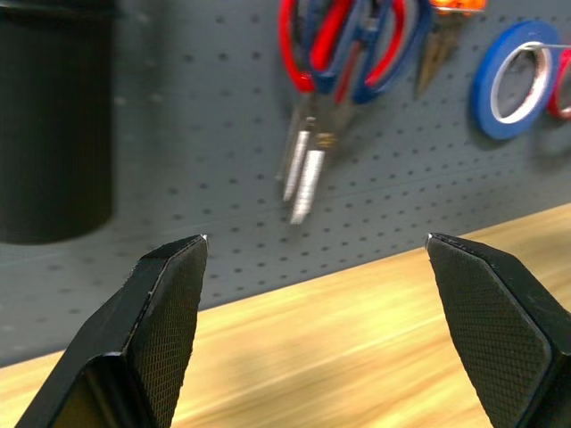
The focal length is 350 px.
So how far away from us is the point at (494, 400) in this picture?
In camera coordinates, the point at (494, 400) has a depth of 0.071 metres.
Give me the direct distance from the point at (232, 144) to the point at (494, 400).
A straight line from the point at (232, 144) to the point at (494, 400) would be 0.247 metres long.
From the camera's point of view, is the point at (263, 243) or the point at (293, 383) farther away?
Of the point at (293, 383) and the point at (263, 243), the one sitting further away is the point at (263, 243).
